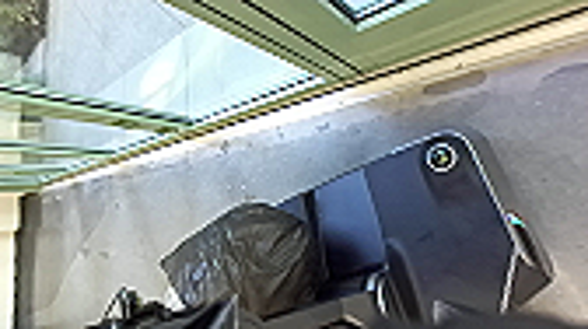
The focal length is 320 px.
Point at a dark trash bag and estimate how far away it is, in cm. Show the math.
Location: (250, 257)
Endpoints: (183, 298), (308, 235)
Apparent size = sqrt((308 - 183)**2 + (298 - 235)**2) = 140 px
Real size ~ 28.5 cm
Depth = focal length * real size / apparent size = 320 * 28.5 / 140 = 65.1 cm
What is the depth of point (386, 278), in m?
0.629
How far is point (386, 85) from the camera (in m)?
0.986
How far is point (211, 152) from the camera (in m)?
1.547
